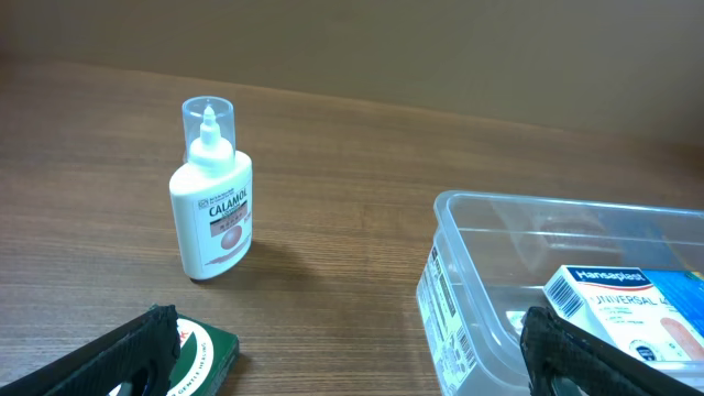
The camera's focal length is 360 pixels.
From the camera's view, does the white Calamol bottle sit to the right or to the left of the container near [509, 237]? left
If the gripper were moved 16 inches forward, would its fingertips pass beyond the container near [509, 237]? yes
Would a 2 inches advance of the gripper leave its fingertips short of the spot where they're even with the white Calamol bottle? yes
